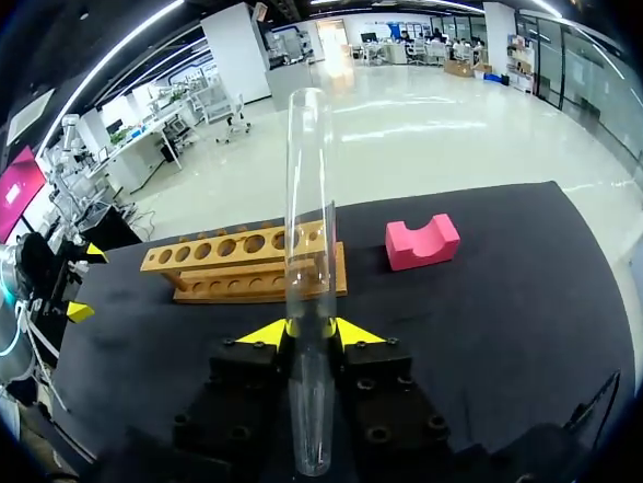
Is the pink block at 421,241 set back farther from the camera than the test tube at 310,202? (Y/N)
Y
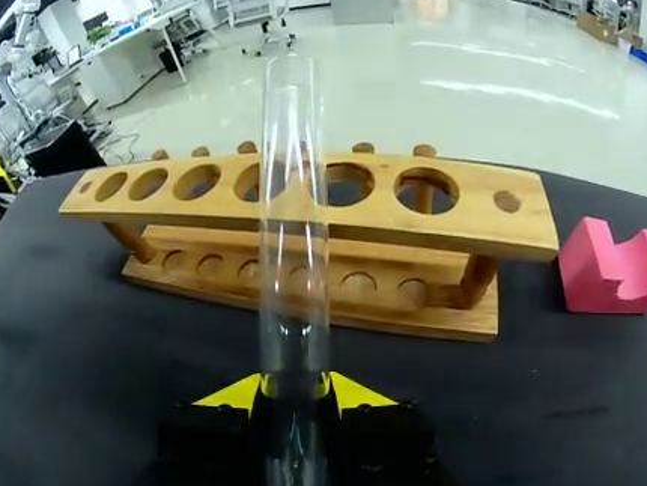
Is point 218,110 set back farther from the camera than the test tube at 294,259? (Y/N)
Y
